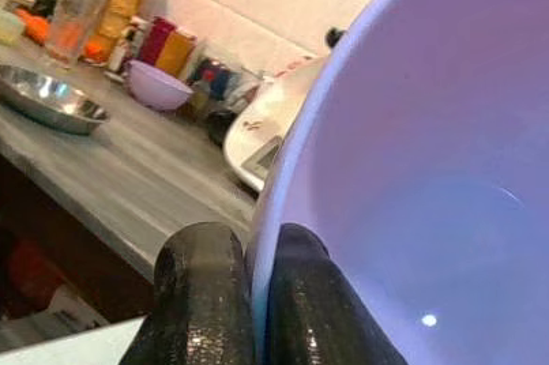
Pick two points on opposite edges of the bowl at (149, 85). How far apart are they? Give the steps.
Actual size: about 11.9 cm
Edge pixels: (128, 73), (182, 104)
Apparent size = sqrt((182 - 128)^2 + (104 - 73)^2) = 62 px
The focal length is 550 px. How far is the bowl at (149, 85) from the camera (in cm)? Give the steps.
Distance from the camera = focal length * actual size / apparent size = 550 * 11.9 / 62 = 105.6 cm
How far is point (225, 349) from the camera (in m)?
0.062
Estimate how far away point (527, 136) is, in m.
0.127
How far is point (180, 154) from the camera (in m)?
0.888
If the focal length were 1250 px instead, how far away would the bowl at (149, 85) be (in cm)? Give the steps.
Distance from the camera = focal length * actual size / apparent size = 1250 * 11.9 / 62 = 239.9 cm
